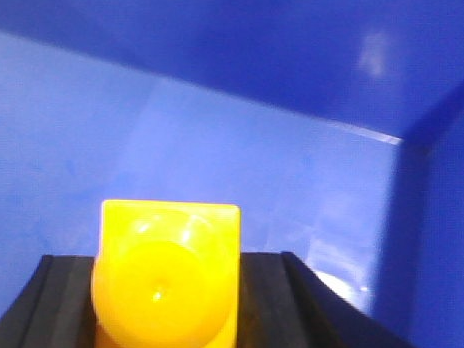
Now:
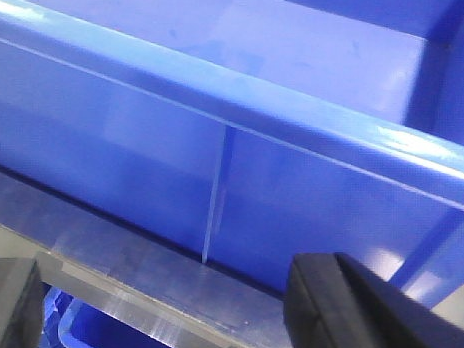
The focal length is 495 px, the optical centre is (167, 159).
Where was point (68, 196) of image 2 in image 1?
out of view
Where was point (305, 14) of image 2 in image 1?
[244, 111]
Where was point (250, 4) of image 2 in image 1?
[172, 102]
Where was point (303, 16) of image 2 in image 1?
[241, 115]
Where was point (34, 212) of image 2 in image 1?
out of view
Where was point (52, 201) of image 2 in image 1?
out of view
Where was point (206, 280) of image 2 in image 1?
out of view
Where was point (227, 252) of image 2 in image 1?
out of view
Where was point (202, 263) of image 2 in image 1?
out of view
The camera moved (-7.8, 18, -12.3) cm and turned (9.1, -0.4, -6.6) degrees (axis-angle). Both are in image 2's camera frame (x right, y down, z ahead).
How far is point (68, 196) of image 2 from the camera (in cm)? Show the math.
Match in image 1: out of view, so can't triangulate
Depth ≈ 34.9 cm
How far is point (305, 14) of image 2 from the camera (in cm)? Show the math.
Match in image 1: (244, 111)
Lens distortion: small
With the camera's turn undone = (244, 111) rotated by (-9.1, 0.4, 6.6) degrees = (248, 199)
Shift in y = 199 - 14 = 185 px
Pixels from centre = 199 - 159 = 40 px
Depth = (focal length * move down - pixels from centre * move ahead) / shift = (495 * 18 - 40 * (-12.3)) / 185 = (8910 - (-492)) / 185 = 9402 / 185 = 50.8 cm
